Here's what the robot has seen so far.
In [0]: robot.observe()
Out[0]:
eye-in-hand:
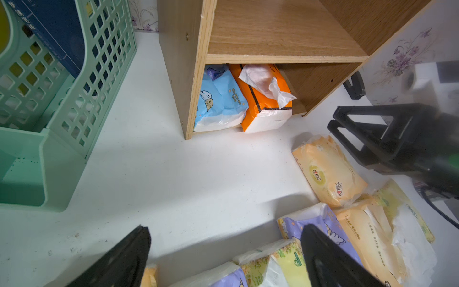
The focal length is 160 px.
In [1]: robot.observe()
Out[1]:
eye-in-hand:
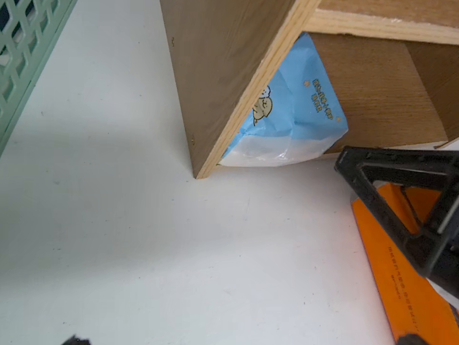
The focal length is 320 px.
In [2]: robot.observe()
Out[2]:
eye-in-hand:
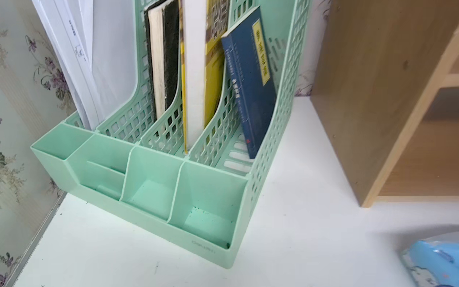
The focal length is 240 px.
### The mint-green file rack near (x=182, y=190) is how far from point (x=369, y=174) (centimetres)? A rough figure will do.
About 24 cm.

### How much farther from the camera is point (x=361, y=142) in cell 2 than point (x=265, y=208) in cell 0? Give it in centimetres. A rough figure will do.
7 cm.

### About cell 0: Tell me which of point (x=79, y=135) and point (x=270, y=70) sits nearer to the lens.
Point (x=79, y=135).

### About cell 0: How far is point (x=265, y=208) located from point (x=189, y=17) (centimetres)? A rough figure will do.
About 29 cm.

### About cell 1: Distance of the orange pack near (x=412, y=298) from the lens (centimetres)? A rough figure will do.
About 26 cm.

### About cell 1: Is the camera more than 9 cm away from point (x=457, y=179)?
Yes.

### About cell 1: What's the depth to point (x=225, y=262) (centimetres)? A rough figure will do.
About 26 cm.

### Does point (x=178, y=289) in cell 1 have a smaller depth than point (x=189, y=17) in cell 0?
No.

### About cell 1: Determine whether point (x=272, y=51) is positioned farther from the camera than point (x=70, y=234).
No.

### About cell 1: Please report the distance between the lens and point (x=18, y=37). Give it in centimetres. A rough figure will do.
About 23 cm.

